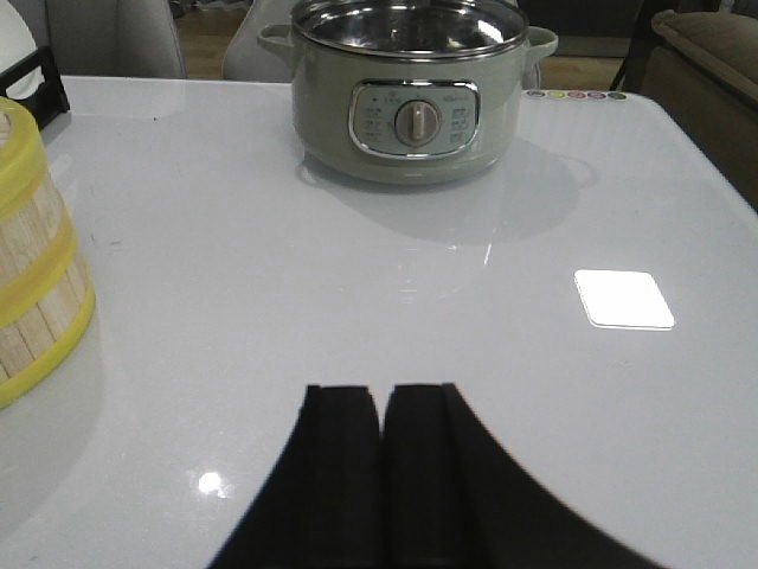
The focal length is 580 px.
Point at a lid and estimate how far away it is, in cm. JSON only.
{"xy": [391, 29], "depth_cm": 65.0}
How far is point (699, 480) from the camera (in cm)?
34.8
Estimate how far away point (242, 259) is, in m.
0.506
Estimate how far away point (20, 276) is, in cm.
36.4
